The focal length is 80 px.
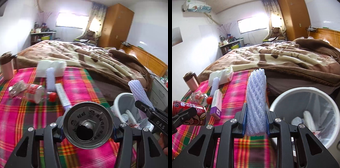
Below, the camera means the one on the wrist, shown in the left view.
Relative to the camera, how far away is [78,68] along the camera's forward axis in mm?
473

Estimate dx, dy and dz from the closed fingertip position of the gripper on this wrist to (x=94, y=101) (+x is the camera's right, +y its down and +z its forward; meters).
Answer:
(0.033, 0.021, 0.162)

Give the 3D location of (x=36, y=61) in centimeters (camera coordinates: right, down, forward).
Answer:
(-38.5, -19.0, 54.8)

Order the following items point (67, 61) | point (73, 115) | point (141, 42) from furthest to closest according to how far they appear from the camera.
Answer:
point (141, 42), point (67, 61), point (73, 115)

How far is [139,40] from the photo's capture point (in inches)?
52.25

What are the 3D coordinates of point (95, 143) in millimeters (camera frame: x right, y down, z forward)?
(12, 66, 71)

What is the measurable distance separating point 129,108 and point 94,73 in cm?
32.6

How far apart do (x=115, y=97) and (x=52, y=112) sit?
57.1 centimetres

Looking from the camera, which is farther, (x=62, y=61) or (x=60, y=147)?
(x=62, y=61)

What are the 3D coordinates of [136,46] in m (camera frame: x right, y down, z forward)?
(1.152, -0.866, 1.364)

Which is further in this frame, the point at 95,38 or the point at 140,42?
the point at 95,38

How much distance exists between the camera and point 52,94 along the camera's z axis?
227mm

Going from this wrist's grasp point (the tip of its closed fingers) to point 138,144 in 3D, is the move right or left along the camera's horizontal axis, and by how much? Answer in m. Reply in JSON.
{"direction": "right", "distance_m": 0.051}

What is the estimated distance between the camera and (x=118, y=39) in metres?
1.738

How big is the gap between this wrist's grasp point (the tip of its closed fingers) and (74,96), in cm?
16.9

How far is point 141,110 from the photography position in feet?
0.457

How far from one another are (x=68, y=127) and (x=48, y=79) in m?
0.239

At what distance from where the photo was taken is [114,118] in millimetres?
85

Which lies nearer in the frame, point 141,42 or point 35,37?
point 141,42

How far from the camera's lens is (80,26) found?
6.852ft

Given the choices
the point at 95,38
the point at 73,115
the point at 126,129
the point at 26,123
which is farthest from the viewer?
the point at 95,38

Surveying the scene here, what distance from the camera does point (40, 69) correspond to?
31.3 cm

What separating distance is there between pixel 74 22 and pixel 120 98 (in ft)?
8.683

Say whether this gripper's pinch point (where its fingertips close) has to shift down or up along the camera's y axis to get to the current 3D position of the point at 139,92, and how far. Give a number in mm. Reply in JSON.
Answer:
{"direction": "up", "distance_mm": 24}

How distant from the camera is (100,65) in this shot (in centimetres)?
71.7

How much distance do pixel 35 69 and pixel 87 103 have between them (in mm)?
412

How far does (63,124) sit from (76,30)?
2.729 meters
